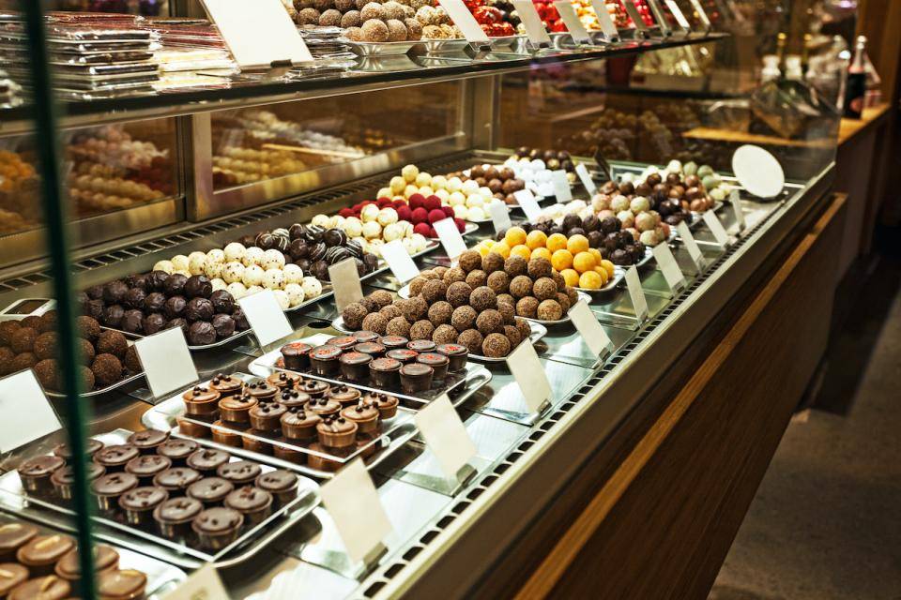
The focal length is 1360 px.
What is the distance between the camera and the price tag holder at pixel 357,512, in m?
~0.912 metres

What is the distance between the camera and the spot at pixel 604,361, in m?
~1.285 metres

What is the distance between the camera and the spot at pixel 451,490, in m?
~1.025 metres

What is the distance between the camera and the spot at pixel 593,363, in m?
~1.282 metres

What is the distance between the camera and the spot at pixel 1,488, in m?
~0.949 metres

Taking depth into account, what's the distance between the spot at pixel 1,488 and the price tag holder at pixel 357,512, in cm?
~25.3 centimetres

